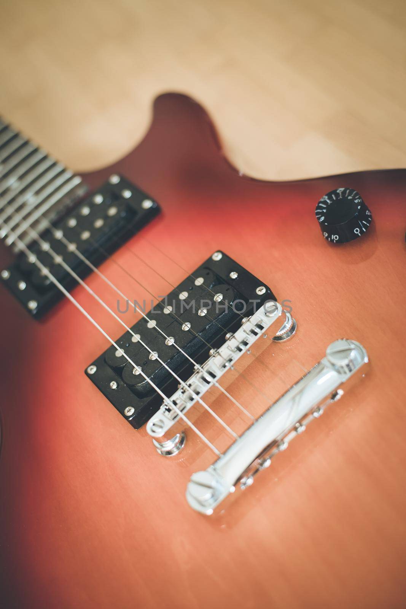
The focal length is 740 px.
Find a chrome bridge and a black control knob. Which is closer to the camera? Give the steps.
Chrome bridge: pixel (276, 427), depth ~ 29.3 cm
Black control knob: pixel (343, 216), depth ~ 33.2 cm
Comparison: 29.3 < 33.2
Answer: chrome bridge
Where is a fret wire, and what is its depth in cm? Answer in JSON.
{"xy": [43, 208], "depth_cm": 43.0}
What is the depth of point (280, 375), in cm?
31.7
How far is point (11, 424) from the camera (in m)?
0.361
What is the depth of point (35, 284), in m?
0.400
